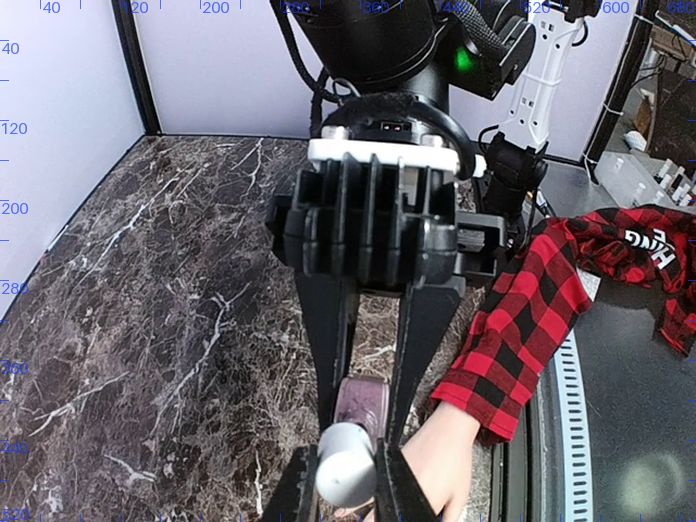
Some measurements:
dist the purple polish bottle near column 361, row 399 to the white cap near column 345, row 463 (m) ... 0.059
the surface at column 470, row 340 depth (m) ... 0.397
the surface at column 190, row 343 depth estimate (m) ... 0.420
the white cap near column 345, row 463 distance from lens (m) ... 0.080
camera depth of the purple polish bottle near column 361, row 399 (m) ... 0.139
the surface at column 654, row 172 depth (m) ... 0.616
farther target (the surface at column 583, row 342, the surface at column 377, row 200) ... surface at column 583, row 342
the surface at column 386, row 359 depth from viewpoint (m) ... 0.412
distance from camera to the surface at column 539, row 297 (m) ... 0.428
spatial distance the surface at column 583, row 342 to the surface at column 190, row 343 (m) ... 0.501
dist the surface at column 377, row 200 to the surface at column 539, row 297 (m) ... 0.436
